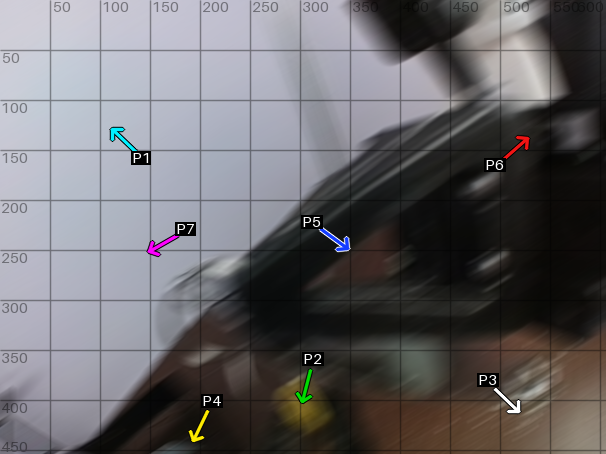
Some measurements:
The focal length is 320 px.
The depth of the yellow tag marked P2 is 8.2 centimeters.
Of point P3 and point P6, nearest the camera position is point P6.
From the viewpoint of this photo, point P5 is 6.6 centimeters away.
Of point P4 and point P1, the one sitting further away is point P1.
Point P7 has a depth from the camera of 52.4 centimeters.
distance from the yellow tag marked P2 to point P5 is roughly 4.8 centimeters
